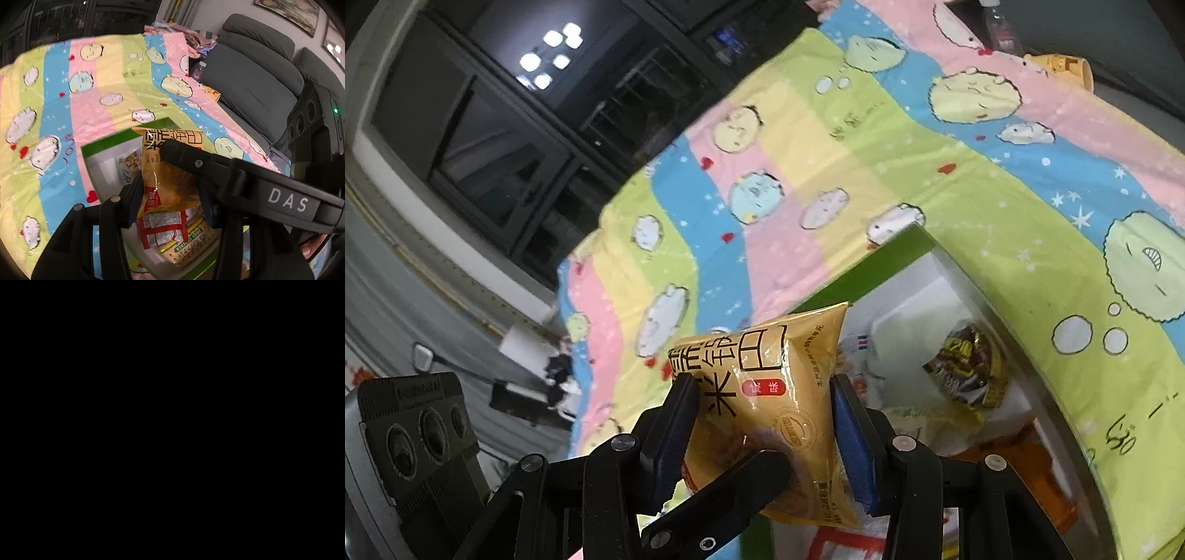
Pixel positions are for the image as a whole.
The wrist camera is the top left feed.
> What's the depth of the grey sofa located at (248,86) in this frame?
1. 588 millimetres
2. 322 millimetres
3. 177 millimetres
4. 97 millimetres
1
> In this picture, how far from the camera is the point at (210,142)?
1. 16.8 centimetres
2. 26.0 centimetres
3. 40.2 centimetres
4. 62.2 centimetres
3
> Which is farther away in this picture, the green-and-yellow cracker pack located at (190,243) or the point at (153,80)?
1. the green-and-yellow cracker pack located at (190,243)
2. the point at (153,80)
2
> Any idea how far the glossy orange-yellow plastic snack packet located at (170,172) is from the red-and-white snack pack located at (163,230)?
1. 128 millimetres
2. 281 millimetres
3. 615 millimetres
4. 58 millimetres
1
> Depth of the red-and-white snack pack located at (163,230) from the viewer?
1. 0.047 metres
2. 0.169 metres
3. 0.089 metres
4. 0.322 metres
2
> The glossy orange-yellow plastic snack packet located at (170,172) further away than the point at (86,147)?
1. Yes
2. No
2
